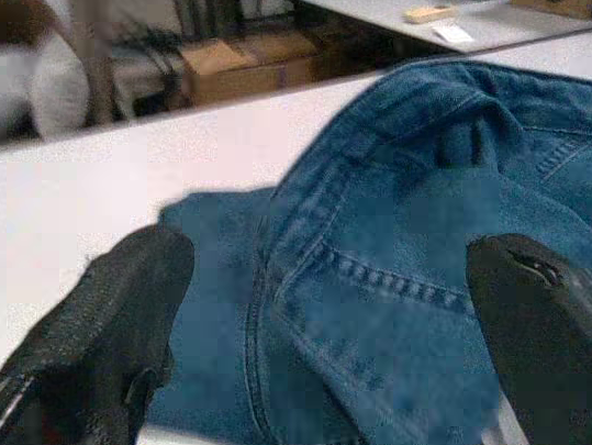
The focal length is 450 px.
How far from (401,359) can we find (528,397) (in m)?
0.115

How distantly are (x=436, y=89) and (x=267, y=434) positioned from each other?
19.6 centimetres

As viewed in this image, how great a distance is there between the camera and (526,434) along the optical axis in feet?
0.258

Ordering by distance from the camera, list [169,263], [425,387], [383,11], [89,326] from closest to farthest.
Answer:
[89,326] → [169,263] → [425,387] → [383,11]

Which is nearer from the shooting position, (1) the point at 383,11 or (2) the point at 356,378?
(2) the point at 356,378

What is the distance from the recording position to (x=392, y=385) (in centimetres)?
18.5

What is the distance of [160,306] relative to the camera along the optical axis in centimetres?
8.3

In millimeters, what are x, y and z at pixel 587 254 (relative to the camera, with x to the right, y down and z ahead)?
(133, 15, 205)

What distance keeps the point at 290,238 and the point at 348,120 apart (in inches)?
2.72

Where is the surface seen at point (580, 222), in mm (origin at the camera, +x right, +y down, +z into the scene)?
(132, 0, 208)

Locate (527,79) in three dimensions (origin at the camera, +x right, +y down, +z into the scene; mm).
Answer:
(125, -77, 239)

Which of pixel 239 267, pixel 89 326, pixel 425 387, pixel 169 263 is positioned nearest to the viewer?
pixel 89 326

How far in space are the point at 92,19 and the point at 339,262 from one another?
1119 mm

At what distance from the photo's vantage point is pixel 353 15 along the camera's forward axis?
0.967 meters

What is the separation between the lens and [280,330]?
0.726ft

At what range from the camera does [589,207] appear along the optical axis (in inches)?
8.54

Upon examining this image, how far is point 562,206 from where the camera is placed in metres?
0.211

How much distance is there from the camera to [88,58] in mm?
1096

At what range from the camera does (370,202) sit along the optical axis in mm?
239

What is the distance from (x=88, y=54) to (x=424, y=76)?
109.7 cm

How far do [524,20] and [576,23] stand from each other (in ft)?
0.280

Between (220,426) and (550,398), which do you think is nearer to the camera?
(550,398)

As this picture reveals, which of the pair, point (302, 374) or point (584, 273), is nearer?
point (584, 273)
